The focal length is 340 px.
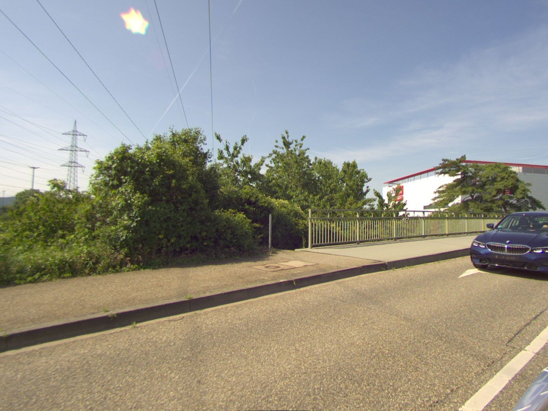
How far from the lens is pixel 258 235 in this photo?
11838 millimetres

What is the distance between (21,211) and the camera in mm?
8171

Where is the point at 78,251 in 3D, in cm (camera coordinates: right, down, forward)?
(-386, 87, 681)

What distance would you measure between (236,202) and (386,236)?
26.7 ft

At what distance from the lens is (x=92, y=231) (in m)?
7.51

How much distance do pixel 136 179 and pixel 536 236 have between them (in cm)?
899

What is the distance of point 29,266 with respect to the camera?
6.19 meters

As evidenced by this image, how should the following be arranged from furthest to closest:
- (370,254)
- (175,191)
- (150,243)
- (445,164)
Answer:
1. (445,164)
2. (370,254)
3. (175,191)
4. (150,243)

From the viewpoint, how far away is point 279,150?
23137mm

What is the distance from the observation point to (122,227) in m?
7.23

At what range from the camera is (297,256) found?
29.1 ft

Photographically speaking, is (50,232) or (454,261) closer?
(50,232)

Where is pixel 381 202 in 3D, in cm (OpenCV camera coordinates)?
(553, -14, 1740)

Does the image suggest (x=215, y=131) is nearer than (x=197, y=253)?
No

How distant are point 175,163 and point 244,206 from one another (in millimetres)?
3287

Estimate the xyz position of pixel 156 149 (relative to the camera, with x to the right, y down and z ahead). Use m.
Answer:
(-3.08, -1.42, 8.94)

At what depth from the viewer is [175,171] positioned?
8.39 meters

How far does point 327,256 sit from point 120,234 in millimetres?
4942

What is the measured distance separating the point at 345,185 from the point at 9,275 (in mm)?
18249

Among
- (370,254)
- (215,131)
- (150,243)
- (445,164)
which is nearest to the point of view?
(150,243)

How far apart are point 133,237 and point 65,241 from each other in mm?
1518

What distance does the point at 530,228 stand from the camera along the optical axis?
807 centimetres

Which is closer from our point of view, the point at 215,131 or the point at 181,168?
the point at 181,168
